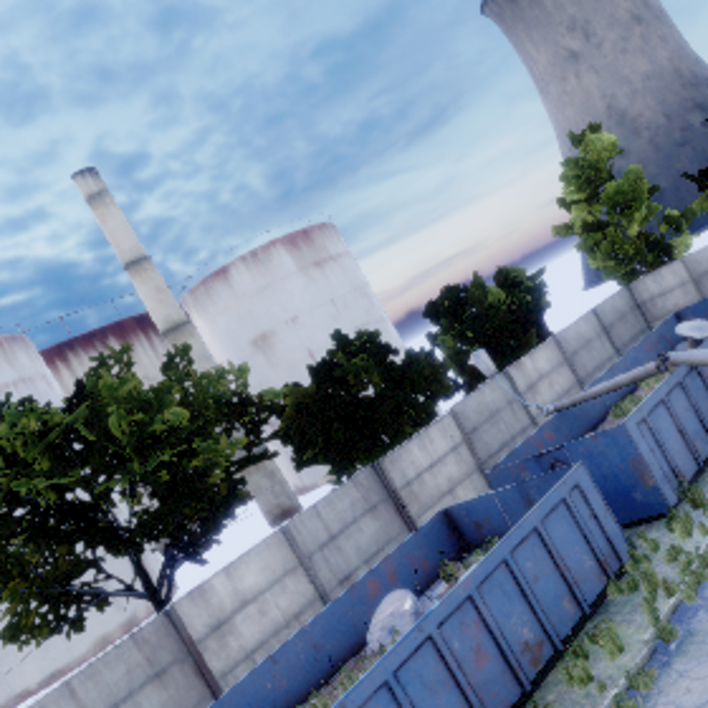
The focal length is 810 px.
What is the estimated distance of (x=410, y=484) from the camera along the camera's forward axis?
21.6 metres

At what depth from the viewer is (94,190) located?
54979 millimetres

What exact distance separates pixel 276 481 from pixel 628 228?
30.5m

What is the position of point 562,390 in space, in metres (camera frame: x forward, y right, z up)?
(26.46, 7.13, -1.25)

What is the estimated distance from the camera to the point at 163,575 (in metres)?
22.2

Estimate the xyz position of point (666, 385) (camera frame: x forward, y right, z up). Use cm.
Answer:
(1756, 721, -75)

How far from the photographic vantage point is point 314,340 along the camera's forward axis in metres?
60.2

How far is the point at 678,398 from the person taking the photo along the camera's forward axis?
17.8m

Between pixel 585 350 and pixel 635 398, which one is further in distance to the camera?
pixel 585 350

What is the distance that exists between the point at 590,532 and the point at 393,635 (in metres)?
4.02

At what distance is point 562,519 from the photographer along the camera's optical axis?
1452 centimetres

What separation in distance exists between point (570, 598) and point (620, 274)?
19.8 metres

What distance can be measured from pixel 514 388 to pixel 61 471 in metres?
12.5

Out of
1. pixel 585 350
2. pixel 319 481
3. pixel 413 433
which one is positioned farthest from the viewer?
pixel 319 481

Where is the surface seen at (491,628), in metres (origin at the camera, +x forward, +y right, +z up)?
(12.81, 2.27, -4.34)

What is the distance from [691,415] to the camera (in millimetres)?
17812

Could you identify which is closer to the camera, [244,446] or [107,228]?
[244,446]

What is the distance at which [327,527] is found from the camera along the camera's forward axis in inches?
792

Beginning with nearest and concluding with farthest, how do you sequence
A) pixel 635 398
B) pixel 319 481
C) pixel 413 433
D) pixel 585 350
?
pixel 635 398, pixel 413 433, pixel 585 350, pixel 319 481

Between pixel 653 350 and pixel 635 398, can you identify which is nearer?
pixel 635 398

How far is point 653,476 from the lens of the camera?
16199mm

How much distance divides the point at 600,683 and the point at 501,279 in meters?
21.2

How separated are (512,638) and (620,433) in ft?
17.5
